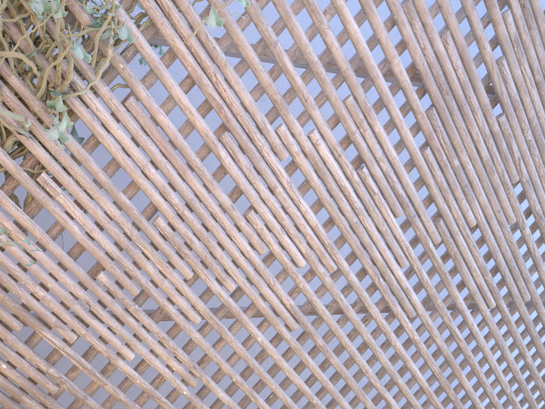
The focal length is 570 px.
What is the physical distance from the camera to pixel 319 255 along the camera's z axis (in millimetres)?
2102

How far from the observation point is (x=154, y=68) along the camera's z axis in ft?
6.02

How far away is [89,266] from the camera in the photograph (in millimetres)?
3061

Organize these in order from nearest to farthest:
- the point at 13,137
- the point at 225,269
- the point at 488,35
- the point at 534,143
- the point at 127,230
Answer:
the point at 13,137 < the point at 127,230 < the point at 225,269 < the point at 534,143 < the point at 488,35

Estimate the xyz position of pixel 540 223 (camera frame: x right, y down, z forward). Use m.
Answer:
(1.09, 0.08, 2.57)

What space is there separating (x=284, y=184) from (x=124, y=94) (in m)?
1.39

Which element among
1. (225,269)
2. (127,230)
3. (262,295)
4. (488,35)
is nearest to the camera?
(127,230)

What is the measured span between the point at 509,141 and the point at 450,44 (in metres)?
0.44

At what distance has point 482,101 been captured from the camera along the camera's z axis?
7.79ft

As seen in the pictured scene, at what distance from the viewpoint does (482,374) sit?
2.51 metres

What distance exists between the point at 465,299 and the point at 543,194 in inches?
18.9

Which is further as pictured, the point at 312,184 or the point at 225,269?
the point at 312,184

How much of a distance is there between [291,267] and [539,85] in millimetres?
1158

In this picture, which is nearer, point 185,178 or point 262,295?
point 185,178

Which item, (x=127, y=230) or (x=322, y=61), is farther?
(x=322, y=61)

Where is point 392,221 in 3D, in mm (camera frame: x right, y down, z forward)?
(429, 64, 2226)

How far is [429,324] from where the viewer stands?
7.70 ft

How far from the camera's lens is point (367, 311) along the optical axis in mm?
2338

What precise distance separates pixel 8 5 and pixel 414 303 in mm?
1571

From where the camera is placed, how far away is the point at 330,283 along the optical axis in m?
2.12

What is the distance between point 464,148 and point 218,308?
1061 millimetres

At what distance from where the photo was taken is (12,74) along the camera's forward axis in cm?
166

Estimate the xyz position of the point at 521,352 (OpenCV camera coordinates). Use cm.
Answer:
(114, 63, 262)
